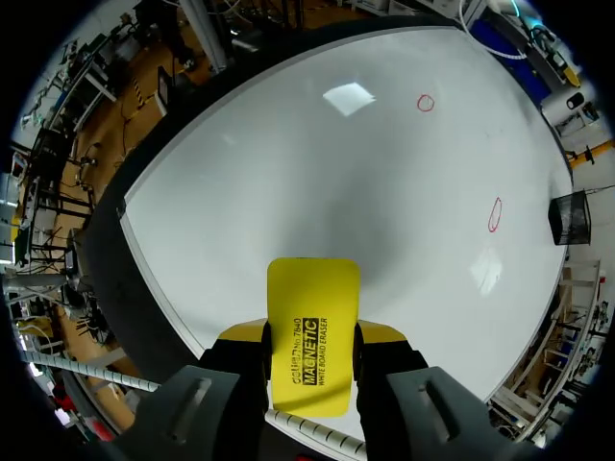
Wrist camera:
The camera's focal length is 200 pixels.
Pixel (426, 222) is 0 centimetres above the table.
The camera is 17 centimetres above the table.
